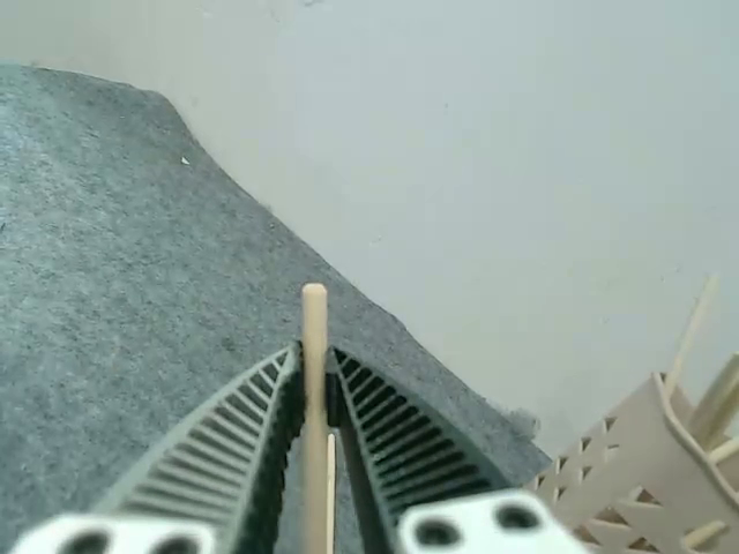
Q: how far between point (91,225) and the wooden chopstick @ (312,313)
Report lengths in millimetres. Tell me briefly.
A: Close to 256 mm.
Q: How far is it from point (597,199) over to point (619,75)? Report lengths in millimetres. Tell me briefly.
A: The distance is about 93 mm.
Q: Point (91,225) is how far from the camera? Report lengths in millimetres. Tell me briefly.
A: I'd say 326 mm.
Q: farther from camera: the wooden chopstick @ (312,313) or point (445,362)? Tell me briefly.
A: point (445,362)
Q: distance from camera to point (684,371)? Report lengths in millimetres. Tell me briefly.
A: 424 mm from the camera.
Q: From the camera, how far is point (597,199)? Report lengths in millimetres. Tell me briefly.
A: Looks like 422 mm.
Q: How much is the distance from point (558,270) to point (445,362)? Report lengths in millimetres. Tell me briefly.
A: 137 mm or so.
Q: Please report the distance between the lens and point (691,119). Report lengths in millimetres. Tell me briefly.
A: Looks like 384 mm.
